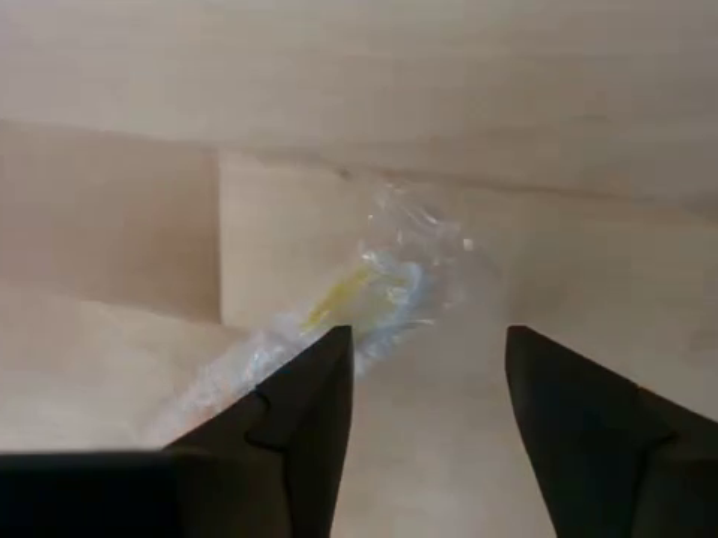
[INFO] fingertip plane to the wrapped brush at (x=347, y=305): 13 millimetres
[INFO] the wrapped brush at (x=347, y=305) left/right from fingers: Left: 21 millimetres
[INFO] wrist frame vert delta from the gripper axis to the wrapped brush at (x=347, y=305): Up: 4 millimetres
